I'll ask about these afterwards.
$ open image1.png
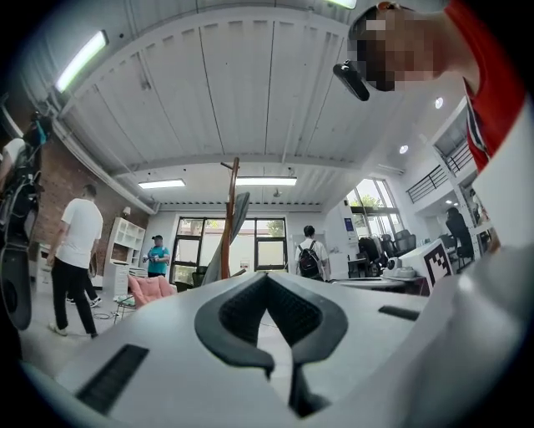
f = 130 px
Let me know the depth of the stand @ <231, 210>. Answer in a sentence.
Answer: I'd say 60 centimetres.
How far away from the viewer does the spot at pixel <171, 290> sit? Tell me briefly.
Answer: 124 centimetres from the camera.
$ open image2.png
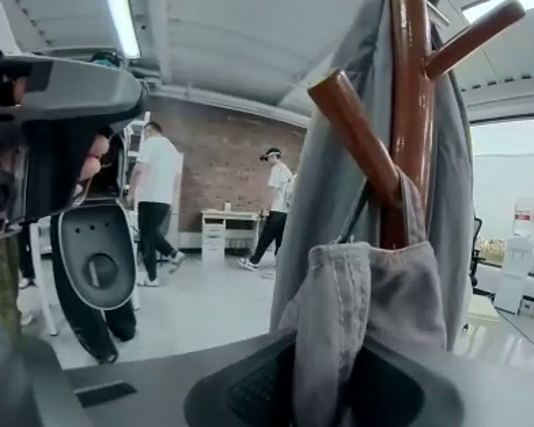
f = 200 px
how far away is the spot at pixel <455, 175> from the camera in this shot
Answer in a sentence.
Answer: I'd estimate 12 centimetres.
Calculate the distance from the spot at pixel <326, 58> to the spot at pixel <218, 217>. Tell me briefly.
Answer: Straight line: 284 centimetres.
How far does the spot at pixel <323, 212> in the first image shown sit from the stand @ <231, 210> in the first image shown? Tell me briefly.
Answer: approx 404 centimetres
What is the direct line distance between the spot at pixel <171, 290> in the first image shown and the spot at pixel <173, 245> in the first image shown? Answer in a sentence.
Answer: My estimate is 293 centimetres.
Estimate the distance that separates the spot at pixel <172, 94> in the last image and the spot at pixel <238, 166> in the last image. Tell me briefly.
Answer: Roughly 166 centimetres.
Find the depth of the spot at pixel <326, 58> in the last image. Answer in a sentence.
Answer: It's roughly 213 centimetres from the lens.
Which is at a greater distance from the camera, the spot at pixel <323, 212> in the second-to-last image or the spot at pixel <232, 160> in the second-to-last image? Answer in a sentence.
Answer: It would be the spot at pixel <323, 212> in the second-to-last image.
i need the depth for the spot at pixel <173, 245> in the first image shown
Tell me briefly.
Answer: Depth: 352 centimetres.
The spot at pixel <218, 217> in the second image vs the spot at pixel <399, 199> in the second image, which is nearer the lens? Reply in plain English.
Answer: Looks like the spot at pixel <399, 199> in the second image.
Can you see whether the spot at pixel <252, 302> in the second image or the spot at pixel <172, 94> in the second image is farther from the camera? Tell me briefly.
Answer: Farther: the spot at pixel <172, 94> in the second image
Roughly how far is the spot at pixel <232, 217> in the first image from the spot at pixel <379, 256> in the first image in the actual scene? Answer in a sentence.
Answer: I'd say 494 centimetres.
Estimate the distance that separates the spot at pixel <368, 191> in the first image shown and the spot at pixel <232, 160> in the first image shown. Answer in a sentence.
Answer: That's roughly 551 centimetres.
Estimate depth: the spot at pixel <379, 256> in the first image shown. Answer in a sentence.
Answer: The depth is 323 centimetres.
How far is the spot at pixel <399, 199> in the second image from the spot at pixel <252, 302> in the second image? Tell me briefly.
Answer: Just about 205 centimetres.
